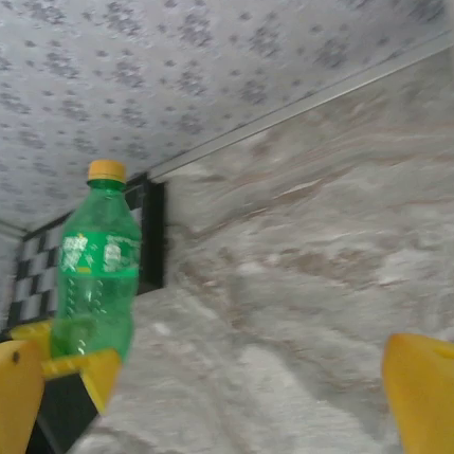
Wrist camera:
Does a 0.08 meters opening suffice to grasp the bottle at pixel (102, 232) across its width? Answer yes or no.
Yes
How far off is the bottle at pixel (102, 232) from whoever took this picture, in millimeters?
306 millimeters
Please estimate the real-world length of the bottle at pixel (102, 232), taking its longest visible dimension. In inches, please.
5.8 inches
